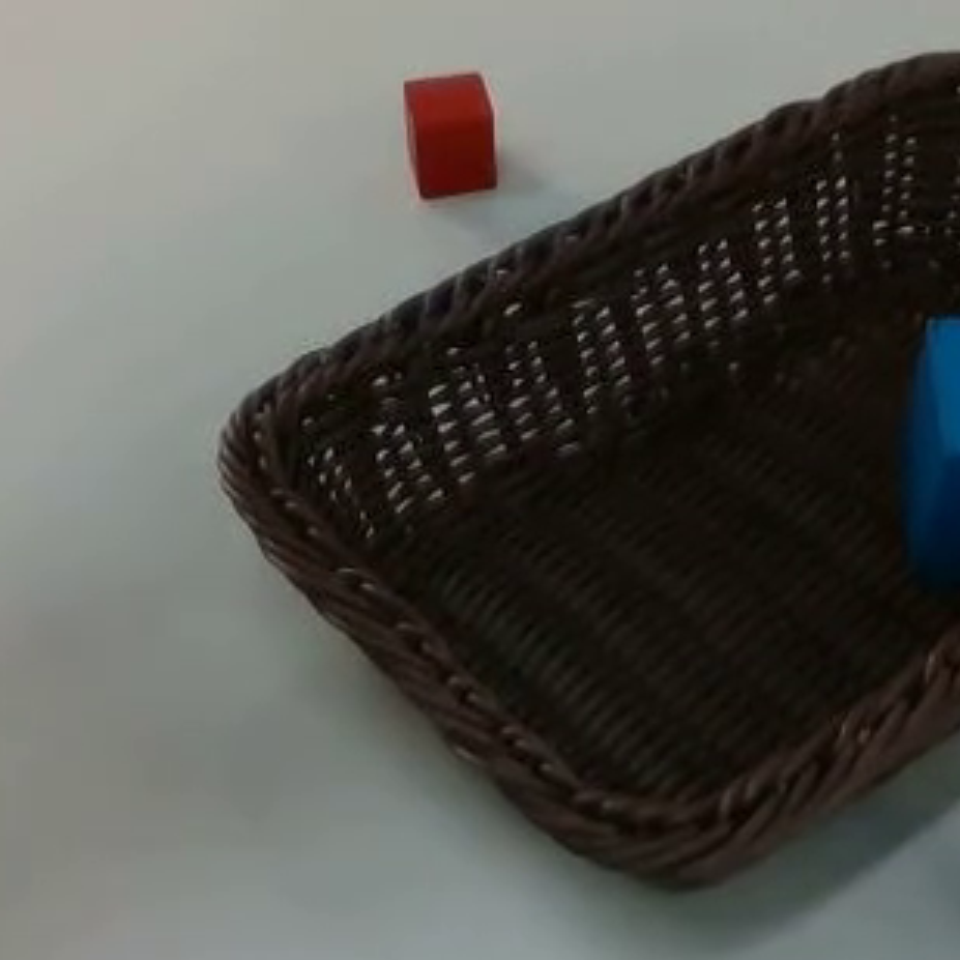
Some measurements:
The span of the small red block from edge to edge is 0.03 m.
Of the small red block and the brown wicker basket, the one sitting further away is the small red block.
